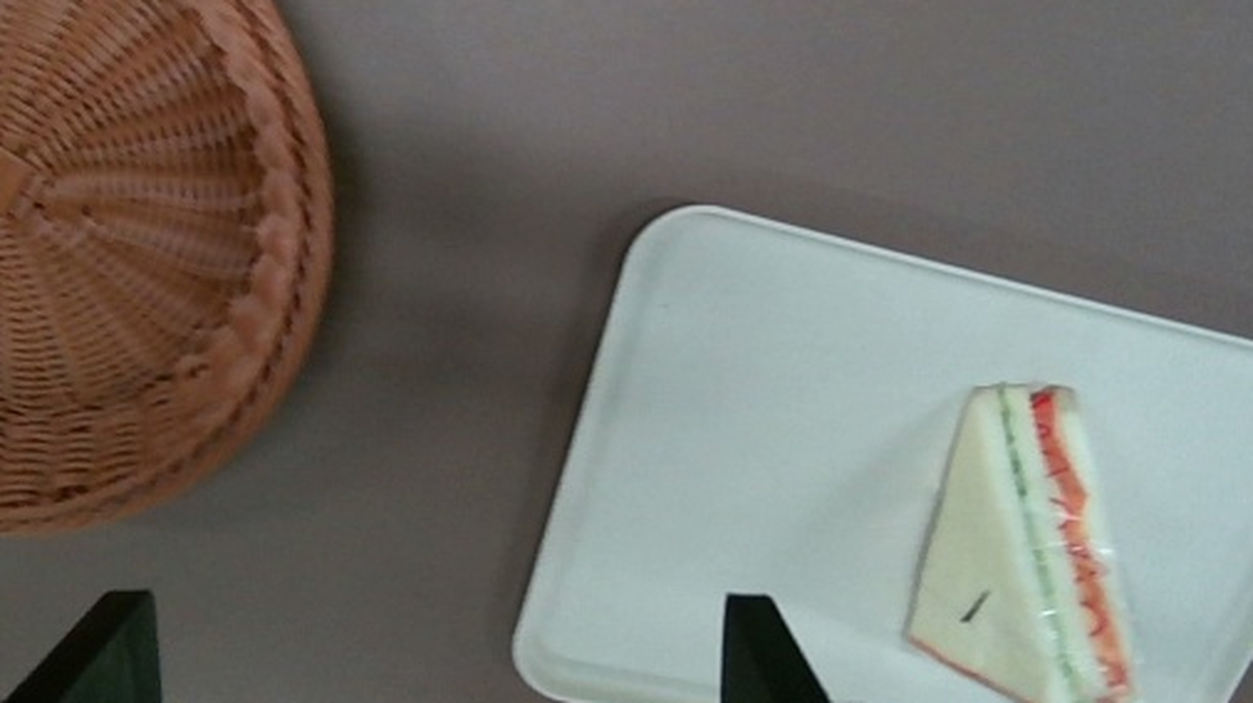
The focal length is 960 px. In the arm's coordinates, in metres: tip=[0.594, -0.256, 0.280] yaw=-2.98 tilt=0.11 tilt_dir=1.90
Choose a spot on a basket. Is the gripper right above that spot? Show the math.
Basket: at (26, 179)
Going straight down, the gripper lands at: (477, 248)
Error right in the picture ≈ -0.190 m
Error up in the picture ≈ 0.037 m
Picture right, in the arm's axes = (cos(yaw), sin(yaw)) = (cos(-2.98), sin(-2.98)) = (-0.987, -0.161)
Picture up, in the arm's axes = (-sin(yaw), cos(yaw)) = (0.161, -0.987)
Move = error right * picture right + error up * picture up = -0.190 * (-0.987, -0.161) + 0.037 * (0.161, -0.987) = (0.193, -0.006) m
Target = tip + move = (0.594, -0.256) + (0.193, -0.006) = (0.787, -0.262) m
Length of the move = sqrt(0.193^2 + (-0.006)^2) = 0.193 m
Lined up (within 0.02 m)? 0.193 >= 0.02, so no
